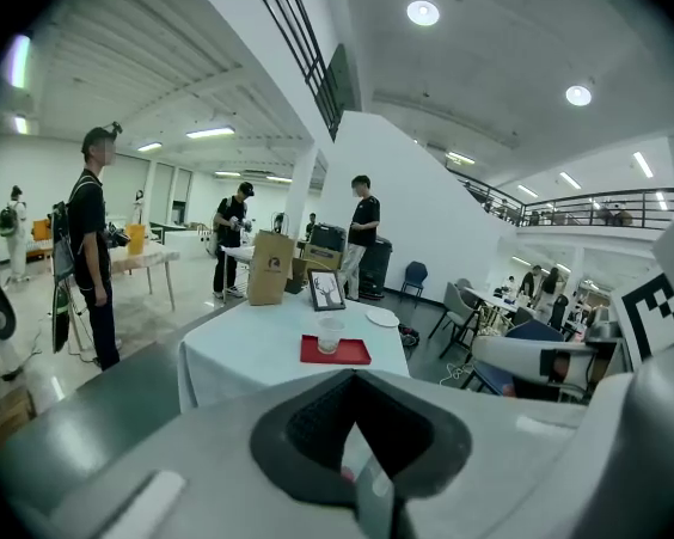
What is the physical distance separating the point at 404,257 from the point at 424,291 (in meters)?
0.819

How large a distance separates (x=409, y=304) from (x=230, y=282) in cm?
303.0

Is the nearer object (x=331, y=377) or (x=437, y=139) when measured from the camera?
(x=331, y=377)

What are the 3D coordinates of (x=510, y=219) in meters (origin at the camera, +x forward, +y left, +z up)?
(3.583, -4.664, 1.453)

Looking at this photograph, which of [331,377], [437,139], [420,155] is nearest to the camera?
[331,377]

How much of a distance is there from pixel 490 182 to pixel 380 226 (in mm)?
3660

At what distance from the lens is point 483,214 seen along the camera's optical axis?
3.006 m

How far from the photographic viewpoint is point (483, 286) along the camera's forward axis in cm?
314.5

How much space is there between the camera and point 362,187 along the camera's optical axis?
2294 mm

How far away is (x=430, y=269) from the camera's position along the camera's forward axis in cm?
332.2

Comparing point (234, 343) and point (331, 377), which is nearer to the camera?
point (331, 377)

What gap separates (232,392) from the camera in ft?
1.161

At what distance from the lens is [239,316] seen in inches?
22.16

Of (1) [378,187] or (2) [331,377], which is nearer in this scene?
(2) [331,377]

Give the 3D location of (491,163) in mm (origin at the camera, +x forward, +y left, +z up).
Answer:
(3253, -3791, 2757)

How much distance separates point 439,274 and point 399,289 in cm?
87.3

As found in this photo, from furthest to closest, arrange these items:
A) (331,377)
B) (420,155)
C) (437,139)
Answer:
(437,139) > (420,155) > (331,377)

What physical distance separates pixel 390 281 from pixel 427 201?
175.5 cm

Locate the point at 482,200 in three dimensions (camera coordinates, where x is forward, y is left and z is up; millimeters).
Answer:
(3800, -3804, 1915)

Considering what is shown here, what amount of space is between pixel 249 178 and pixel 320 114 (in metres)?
3.208

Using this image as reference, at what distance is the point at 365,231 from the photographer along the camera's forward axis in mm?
2325

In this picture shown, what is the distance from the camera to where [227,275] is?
238.7cm

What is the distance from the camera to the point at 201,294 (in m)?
2.245
